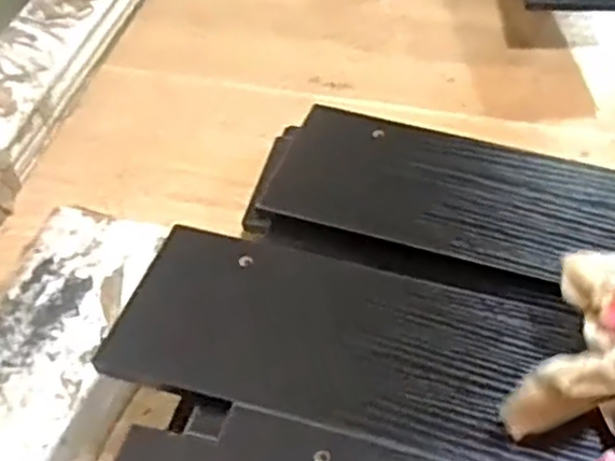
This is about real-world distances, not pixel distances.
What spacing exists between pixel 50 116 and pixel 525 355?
48.9cm

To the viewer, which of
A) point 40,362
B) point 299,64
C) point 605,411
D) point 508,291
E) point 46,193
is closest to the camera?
point 605,411

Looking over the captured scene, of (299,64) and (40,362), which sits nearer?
(40,362)

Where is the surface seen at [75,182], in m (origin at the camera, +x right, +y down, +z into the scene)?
(-0.201, -0.043, 0.703)

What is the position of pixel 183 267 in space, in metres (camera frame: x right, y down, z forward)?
(-0.071, 0.021, 0.457)

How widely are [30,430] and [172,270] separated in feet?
0.45

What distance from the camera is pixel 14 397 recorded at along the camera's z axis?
0.51 meters

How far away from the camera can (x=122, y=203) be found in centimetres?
68.3

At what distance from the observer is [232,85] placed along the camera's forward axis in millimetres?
758

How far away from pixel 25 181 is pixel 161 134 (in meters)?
0.12

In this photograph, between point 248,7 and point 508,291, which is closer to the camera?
point 508,291

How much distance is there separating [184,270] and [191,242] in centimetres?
1.9

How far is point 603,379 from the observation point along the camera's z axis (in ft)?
1.02

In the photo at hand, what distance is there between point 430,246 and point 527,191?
0.08 metres

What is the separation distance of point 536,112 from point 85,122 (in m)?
0.43

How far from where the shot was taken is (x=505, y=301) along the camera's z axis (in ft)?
1.37

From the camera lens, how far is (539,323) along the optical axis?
40.4cm

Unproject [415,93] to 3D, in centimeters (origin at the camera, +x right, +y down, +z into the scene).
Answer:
(10.7, -13.6, 73.8)

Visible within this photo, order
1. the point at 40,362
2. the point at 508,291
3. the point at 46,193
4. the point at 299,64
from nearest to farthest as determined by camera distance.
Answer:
the point at 508,291 < the point at 40,362 < the point at 46,193 < the point at 299,64

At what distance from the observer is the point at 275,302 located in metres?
0.44

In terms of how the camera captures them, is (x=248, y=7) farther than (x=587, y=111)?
Yes

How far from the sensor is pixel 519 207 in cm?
45.9

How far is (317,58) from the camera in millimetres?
767
